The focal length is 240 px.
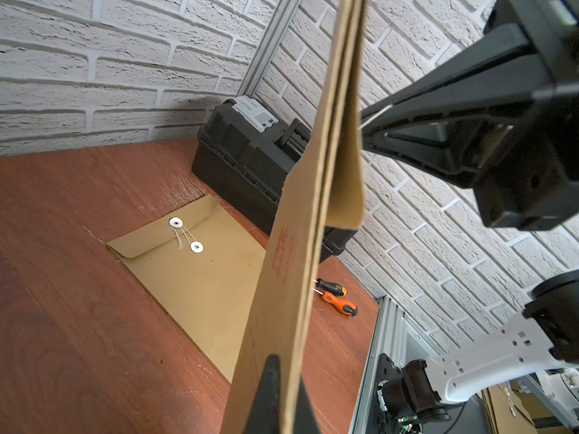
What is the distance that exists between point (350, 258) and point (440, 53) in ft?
1.782

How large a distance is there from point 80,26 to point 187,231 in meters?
0.331

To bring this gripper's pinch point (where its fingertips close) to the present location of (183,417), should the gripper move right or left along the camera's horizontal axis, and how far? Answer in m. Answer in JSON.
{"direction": "left", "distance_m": 0.136}

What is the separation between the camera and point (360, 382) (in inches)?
20.19

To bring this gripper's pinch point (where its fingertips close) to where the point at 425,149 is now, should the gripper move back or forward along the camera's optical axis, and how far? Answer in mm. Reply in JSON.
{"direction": "forward", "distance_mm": 69}

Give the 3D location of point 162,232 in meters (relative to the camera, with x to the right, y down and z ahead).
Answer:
(-0.237, 0.027, 0.447)

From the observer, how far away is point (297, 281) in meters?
0.081

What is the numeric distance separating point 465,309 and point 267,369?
2.679 feet

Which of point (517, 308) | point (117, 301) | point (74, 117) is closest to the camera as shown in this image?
point (117, 301)

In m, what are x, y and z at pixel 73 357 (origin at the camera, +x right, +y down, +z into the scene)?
(-0.260, 0.159, 0.281)

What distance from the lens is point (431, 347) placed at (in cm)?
75.5

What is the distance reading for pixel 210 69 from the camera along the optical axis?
1.973ft

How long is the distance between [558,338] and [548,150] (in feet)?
1.050

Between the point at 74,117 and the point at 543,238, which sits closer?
the point at 74,117

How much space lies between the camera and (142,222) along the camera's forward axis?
0.438m

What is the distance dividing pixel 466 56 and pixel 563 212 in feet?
0.289

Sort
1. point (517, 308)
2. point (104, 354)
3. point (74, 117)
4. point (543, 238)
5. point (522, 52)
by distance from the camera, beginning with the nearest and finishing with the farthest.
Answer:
point (522, 52) < point (104, 354) < point (74, 117) < point (543, 238) < point (517, 308)

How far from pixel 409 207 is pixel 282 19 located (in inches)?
22.45

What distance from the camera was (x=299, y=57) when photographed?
0.674 metres

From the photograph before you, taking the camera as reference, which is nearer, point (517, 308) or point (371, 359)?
point (371, 359)

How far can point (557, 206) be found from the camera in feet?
0.402

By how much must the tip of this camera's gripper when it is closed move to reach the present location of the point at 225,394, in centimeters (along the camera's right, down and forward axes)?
(-9.2, 19.2, 25.6)

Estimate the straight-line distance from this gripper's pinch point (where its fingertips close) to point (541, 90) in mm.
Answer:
159

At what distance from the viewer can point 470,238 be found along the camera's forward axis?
634mm

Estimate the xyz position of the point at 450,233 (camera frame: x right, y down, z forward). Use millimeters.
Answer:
(420, 40, 650)

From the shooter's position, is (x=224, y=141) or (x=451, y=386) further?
(x=224, y=141)

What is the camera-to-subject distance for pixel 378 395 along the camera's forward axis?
1.657 feet
